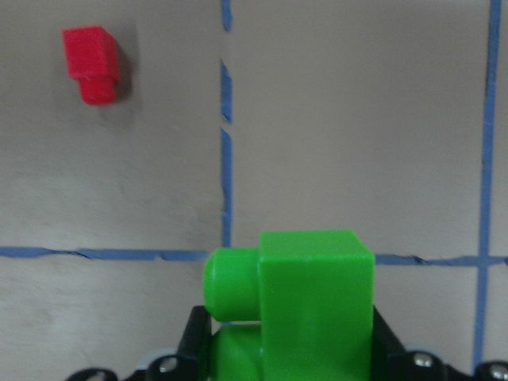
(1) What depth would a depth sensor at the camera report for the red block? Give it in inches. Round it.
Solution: 11 inches
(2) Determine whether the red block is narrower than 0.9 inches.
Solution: nope
